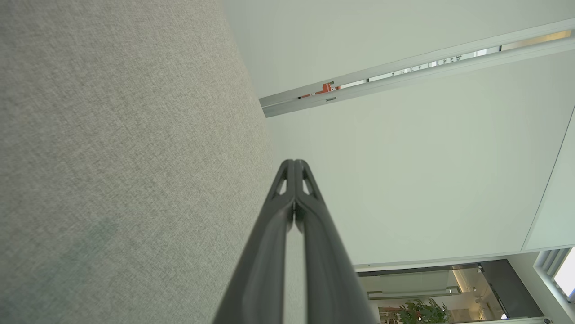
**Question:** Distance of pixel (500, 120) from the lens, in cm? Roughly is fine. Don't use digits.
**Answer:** Sixty-six centimetres.

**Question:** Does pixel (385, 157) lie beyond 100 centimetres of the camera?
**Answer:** Nope.

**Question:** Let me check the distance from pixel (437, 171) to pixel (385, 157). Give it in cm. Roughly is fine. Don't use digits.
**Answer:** Twenty centimetres.

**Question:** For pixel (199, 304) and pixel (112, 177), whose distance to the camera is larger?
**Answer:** Pixel (199, 304).

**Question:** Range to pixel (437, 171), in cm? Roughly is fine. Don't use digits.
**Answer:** Seventy-eight centimetres.

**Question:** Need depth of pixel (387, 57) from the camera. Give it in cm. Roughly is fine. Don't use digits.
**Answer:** Sixty-three centimetres.

